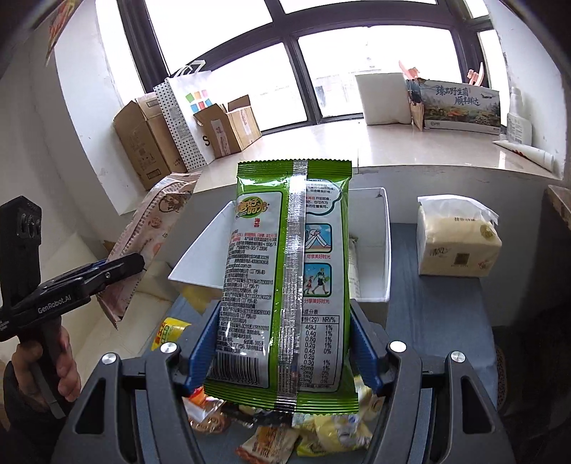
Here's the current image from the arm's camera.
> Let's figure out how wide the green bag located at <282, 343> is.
That'd be about 6.0 centimeters.
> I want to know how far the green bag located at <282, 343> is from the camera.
The depth is 8.9 centimeters.
